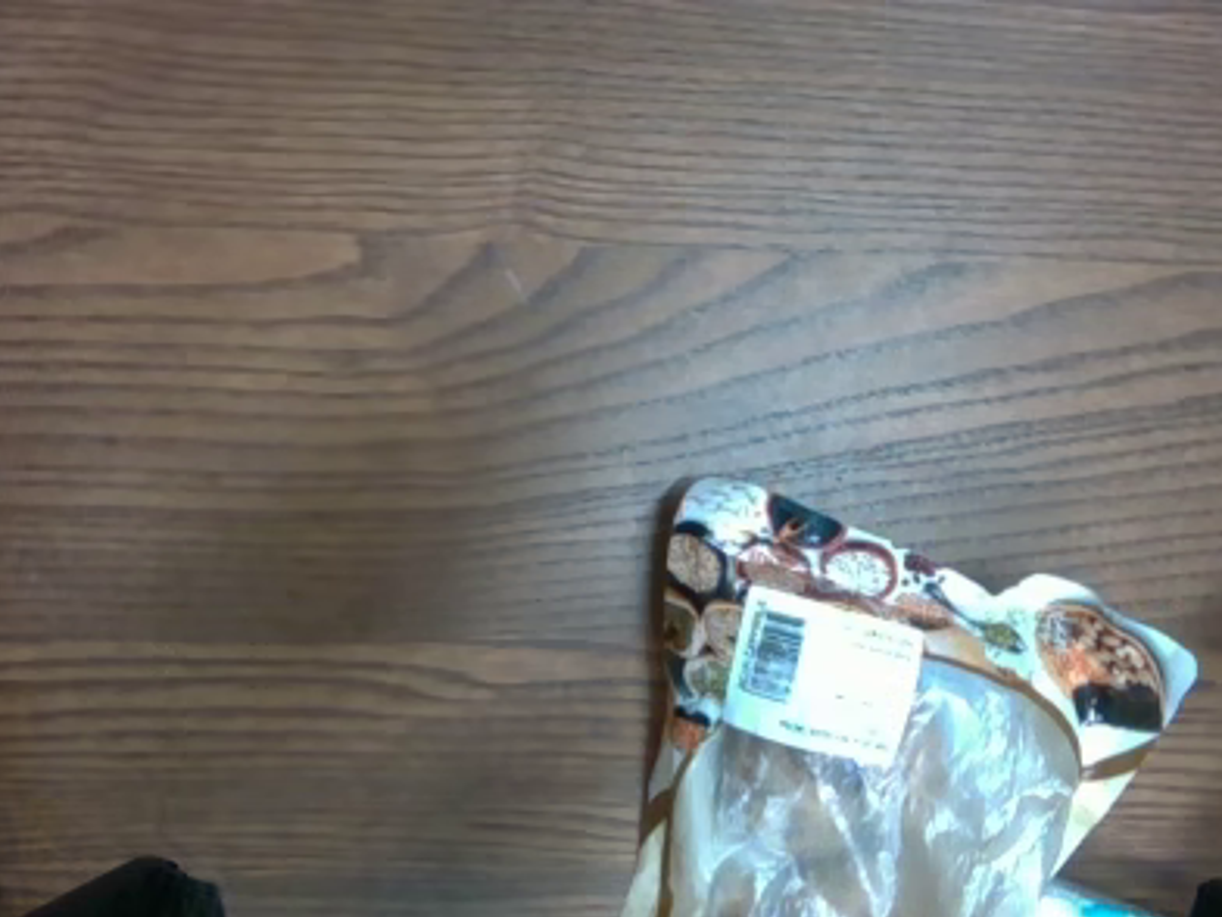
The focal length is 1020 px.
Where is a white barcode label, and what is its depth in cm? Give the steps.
Position in the image: (827, 659)
Edge pixels: (738, 656), (913, 703)
Size in the image = √((913 - 738)² + (703 - 656)²) = 181 px
Actual size ≈ 4.8 cm
Depth = focal length × actual size / size in the image = 1020 × 4.8 / 181 = 27.0 cm
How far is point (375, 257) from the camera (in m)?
0.300
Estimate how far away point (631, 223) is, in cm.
30.7
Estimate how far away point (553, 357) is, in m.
0.307
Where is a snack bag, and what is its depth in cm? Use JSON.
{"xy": [918, 718], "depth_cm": 27.1}
